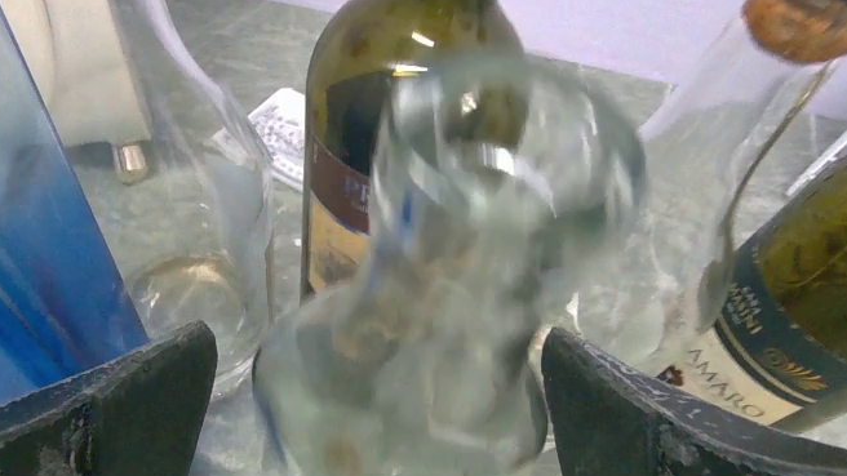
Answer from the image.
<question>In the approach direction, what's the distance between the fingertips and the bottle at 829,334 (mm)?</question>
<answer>23 millimeters</answer>
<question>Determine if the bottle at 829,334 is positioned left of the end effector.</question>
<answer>No</answer>
